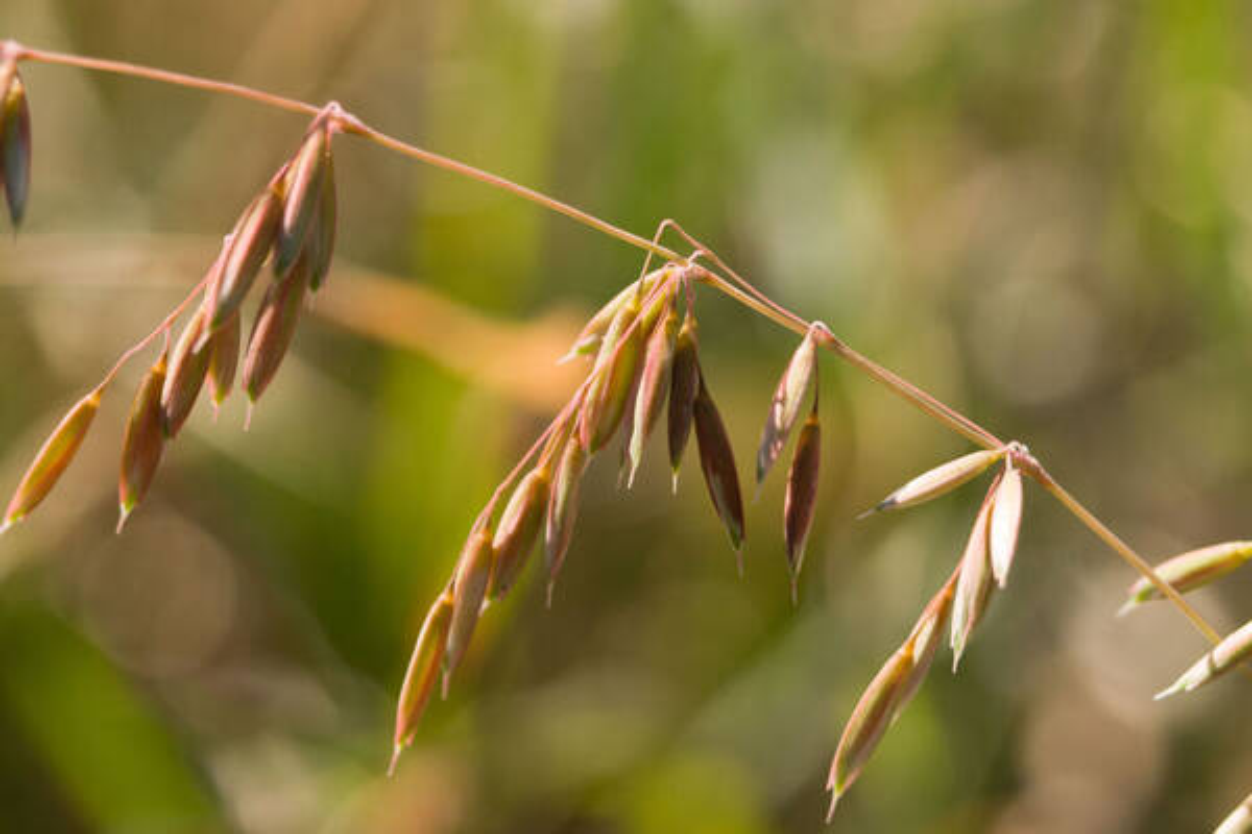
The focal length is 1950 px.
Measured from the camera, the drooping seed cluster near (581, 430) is 7 cm away.
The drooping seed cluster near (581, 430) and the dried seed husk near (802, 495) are 1 cm apart.
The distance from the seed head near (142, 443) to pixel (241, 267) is 1 cm.
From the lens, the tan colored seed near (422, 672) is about 7 cm away.
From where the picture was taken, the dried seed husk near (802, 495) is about 8 cm away.
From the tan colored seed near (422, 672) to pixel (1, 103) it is 3 cm.
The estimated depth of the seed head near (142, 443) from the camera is 7 cm.
